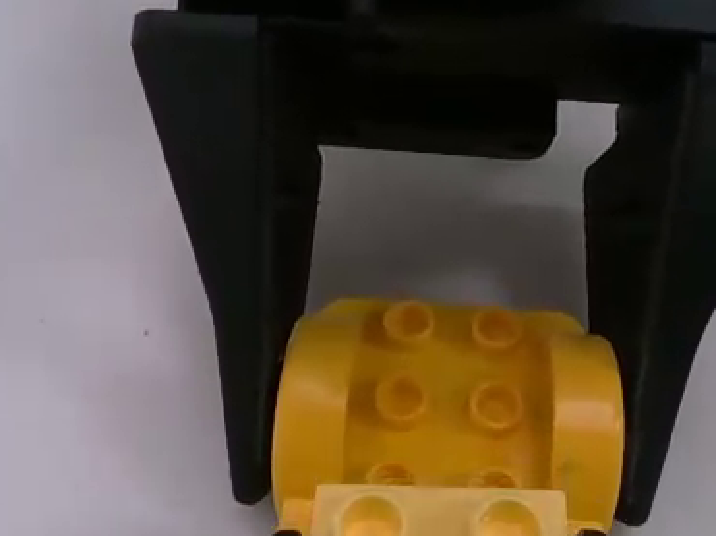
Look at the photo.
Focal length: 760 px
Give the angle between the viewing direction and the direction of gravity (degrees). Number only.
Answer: 40
